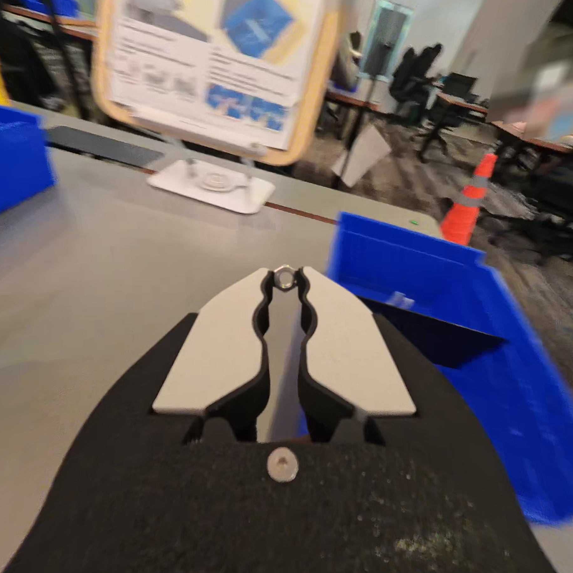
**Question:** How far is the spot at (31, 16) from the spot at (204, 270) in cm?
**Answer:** About 297 centimetres, straight-line.

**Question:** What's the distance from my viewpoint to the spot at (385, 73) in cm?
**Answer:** That's 153 centimetres.

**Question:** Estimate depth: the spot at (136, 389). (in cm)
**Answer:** 7 centimetres, roughly.

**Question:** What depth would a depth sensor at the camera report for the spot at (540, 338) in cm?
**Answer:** 152 centimetres, roughly.

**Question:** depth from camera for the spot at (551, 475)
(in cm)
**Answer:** 20 centimetres or so.

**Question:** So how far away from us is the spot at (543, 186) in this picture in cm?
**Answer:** 198 centimetres or so.

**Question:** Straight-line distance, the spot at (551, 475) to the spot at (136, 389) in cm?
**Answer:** Best guess: 31 centimetres.

